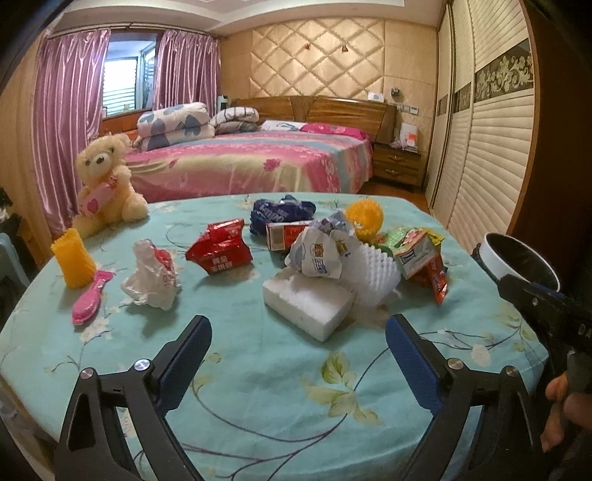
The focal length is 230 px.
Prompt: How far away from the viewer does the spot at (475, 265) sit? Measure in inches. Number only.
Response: 11.9

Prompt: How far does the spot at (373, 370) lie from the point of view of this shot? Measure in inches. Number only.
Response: 6.7

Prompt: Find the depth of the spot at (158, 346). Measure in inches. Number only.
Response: 7.1

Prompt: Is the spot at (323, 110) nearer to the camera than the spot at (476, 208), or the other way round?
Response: spot at (476, 208)

